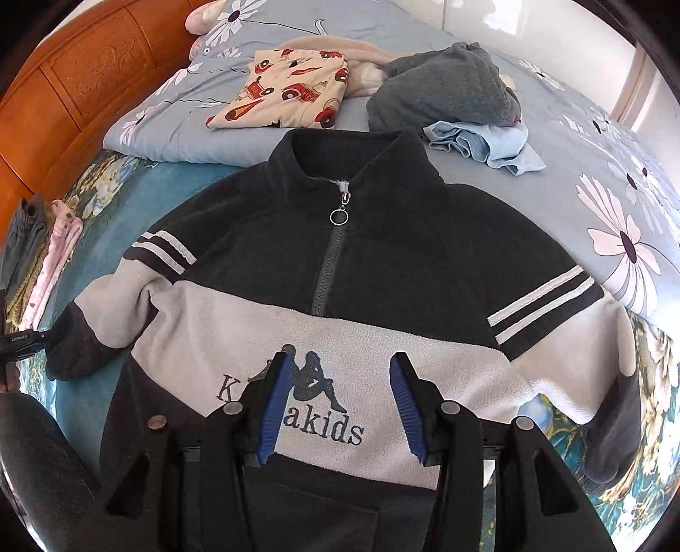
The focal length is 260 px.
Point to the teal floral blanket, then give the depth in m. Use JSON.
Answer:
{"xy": [178, 181], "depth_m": 0.350}

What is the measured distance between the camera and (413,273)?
23.3 cm

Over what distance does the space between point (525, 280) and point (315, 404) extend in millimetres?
225

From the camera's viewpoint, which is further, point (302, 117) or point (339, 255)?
point (302, 117)

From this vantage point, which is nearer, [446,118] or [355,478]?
[355,478]

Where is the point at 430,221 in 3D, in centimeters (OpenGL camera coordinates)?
(8.5, 6.6, -22.7)

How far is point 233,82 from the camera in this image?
410 millimetres

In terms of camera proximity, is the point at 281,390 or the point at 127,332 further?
the point at 127,332

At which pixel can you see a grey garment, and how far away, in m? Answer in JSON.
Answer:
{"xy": [446, 89], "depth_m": 0.198}

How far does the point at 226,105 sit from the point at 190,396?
484mm

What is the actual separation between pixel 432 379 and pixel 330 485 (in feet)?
0.398

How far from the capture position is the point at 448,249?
0.753ft

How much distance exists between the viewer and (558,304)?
0.637 feet

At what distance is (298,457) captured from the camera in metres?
0.179

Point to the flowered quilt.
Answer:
(594, 178)

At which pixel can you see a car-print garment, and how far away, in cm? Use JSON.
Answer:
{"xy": [293, 89], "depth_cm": 28.9}

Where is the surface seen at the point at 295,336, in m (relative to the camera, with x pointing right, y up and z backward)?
(-0.038, -0.039, -0.224)

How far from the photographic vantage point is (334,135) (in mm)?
249

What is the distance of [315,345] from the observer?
8.60 inches

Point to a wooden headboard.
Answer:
(75,85)

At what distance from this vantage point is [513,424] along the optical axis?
0.064 metres

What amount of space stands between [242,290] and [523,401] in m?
0.279
